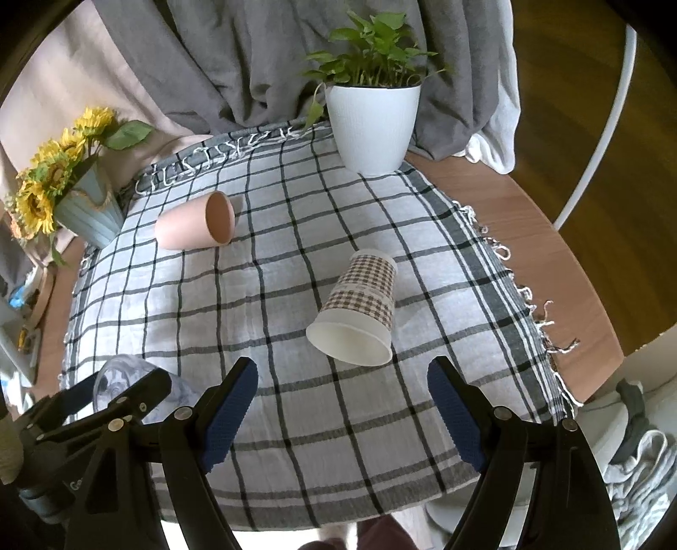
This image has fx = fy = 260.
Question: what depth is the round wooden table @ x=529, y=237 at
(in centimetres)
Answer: 31.8 cm

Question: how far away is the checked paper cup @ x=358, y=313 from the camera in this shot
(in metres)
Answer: 0.196 m

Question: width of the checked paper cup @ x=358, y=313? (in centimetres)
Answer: 5.9 cm

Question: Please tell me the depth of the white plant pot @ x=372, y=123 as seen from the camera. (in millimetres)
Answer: 297 mm

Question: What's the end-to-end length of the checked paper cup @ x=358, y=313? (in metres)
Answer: 0.103 m

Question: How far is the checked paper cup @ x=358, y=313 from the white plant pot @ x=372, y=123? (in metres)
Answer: 0.264 m

